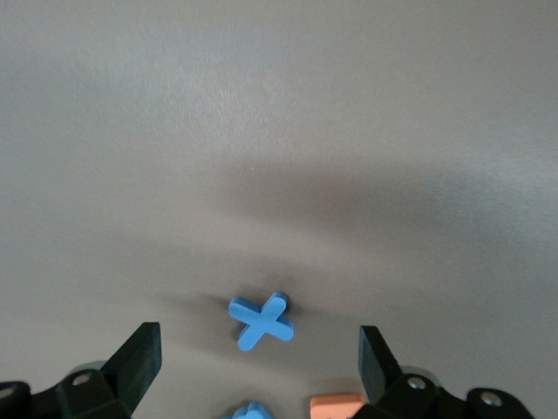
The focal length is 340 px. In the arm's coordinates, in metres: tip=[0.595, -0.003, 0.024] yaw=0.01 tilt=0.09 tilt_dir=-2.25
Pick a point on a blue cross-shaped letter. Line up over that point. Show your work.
Blue cross-shaped letter: at (262, 320)
Spot straight below the gripper: (265, 321)
Gap right in the picture ≈ -0.001 m
Gap up in the picture ≈ 0.000 m
Picture right, in the arm's axes = (cos(yaw), sin(yaw)) = (cos(0.01), sin(0.01)) = (1.000, 0.010)
Picture up, in the arm's axes = (-sin(yaw), cos(yaw)) = (-0.010, 1.000)
Move = gap right × picture right + gap up × picture up = -0.001 × (1.000, 0.010) + 0.000 × (-0.010, 1.000) = (-0.001, 0.000) m
Goal = tip + move = (0.595, -0.003) + (-0.001, 0.000) = (0.594, -0.003) m
Distance to move = √((-0.001)² + 0.000²) = 0.001 m
Lined up before the move (within 0.02 m)? 0.001 < 0.02, so yes
